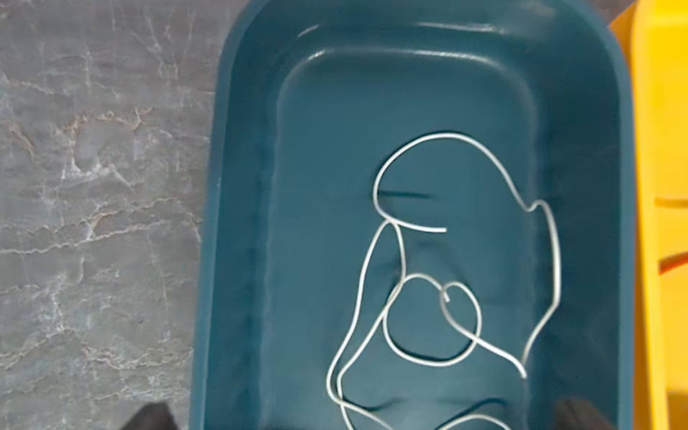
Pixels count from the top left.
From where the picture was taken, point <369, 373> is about 9.9 in away.
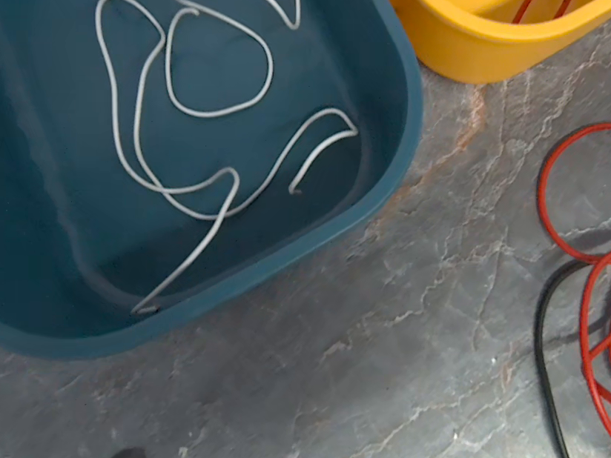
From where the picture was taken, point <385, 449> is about 8.4 in away.
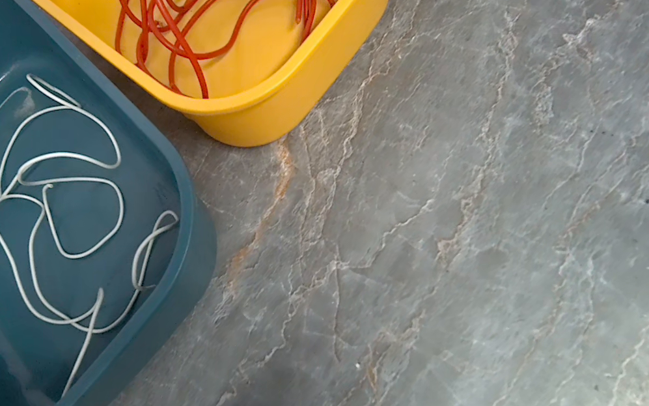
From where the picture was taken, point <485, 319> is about 8.6 in away.
